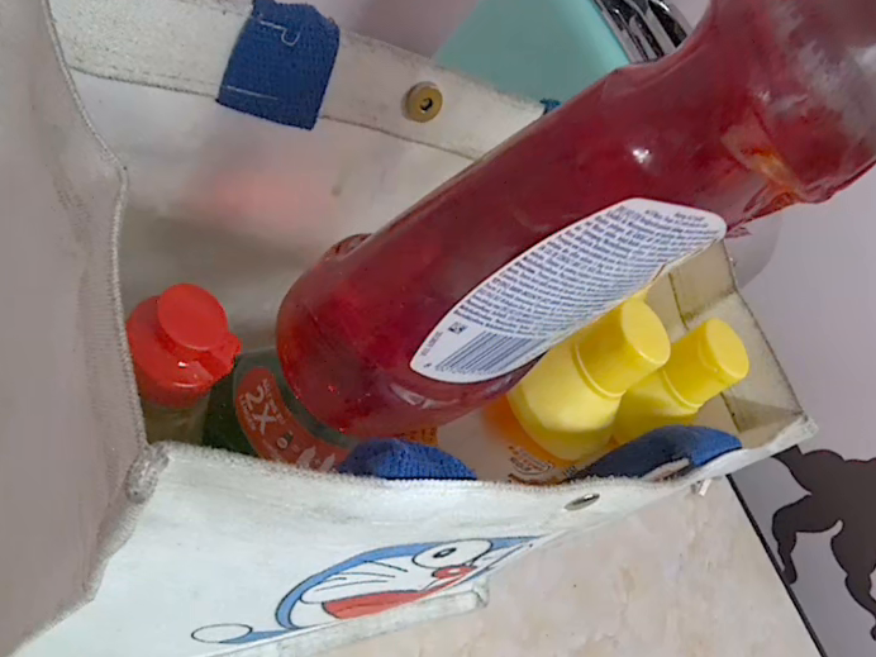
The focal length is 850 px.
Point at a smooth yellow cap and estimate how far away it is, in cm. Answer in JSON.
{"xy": [703, 372], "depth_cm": 35.1}
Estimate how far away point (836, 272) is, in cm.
78.6
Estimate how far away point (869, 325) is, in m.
0.776
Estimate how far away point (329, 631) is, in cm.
45.2
